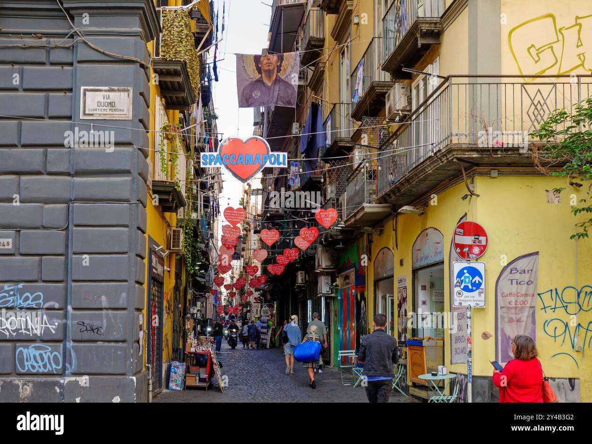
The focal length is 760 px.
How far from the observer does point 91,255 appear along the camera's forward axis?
38.7 ft

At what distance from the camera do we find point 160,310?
59.3 feet

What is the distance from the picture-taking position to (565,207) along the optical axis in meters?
13.6

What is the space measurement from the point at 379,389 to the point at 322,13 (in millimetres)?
23576

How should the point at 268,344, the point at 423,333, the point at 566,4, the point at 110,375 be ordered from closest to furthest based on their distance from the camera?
1. the point at 110,375
2. the point at 566,4
3. the point at 423,333
4. the point at 268,344

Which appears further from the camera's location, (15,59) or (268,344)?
(268,344)

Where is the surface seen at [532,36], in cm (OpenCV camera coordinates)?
(439, -344, 1418)

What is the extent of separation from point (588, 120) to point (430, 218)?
4567mm

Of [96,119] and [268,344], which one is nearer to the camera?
[96,119]

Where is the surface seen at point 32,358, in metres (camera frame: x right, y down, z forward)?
(-4.02, 2.08, 11.62)

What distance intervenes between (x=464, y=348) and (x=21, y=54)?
909 centimetres

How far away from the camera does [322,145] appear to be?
89.8 ft

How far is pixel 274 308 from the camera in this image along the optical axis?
5865 cm

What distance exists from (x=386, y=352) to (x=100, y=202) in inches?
195

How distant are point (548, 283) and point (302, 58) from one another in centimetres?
2193

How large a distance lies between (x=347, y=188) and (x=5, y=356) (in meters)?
14.0

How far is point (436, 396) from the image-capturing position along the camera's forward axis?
1439cm

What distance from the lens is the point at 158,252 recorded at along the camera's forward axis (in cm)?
1708

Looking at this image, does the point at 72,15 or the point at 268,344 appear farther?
the point at 268,344

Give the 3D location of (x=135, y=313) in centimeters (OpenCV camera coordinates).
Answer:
(-252, 144, 1198)

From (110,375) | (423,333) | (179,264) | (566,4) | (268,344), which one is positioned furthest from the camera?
(268,344)

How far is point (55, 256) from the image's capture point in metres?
11.8

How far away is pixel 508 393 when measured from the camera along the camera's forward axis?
26.6ft
